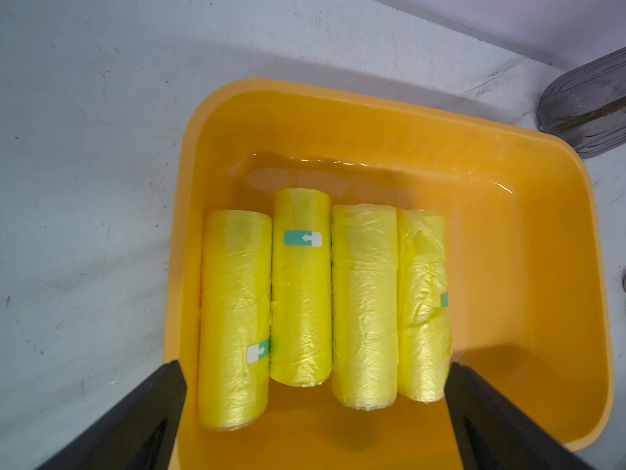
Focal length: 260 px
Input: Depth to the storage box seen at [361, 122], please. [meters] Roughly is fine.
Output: 0.20
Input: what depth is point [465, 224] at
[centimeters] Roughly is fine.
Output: 27
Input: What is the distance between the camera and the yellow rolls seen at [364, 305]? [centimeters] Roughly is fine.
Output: 18
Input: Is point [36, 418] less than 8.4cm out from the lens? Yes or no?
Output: No
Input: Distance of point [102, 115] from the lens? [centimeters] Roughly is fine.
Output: 21
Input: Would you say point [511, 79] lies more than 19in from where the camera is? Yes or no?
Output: No
